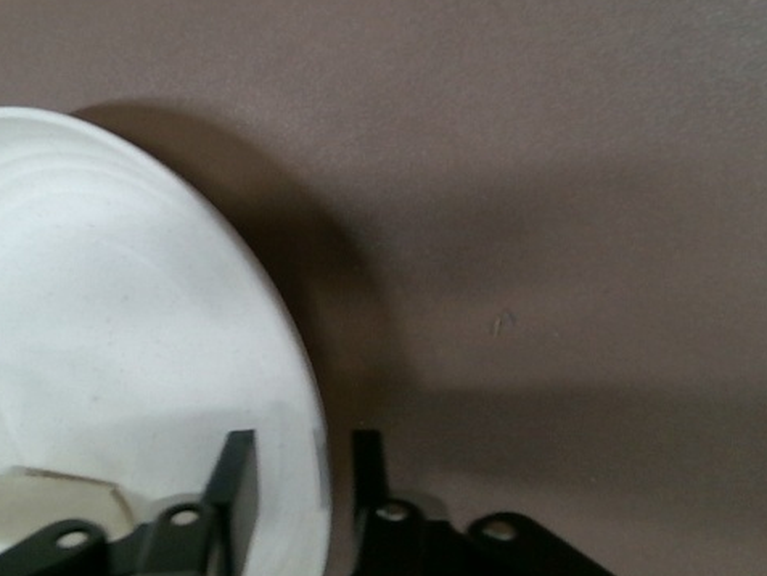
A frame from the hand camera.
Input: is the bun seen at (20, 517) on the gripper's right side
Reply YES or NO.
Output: NO
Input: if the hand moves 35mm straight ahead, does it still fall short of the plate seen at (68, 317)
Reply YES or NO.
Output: YES
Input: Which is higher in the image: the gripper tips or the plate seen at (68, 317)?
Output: the plate seen at (68, 317)
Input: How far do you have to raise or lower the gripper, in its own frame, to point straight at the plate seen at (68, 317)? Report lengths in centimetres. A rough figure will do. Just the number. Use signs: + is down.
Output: -3
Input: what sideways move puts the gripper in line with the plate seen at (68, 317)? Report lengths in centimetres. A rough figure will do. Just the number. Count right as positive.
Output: -8
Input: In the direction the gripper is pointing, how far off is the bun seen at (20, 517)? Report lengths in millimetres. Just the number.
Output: 43
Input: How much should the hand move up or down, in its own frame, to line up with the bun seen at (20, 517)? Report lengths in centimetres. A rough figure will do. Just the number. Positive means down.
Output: 4
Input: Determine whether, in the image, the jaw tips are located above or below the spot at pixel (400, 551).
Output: above
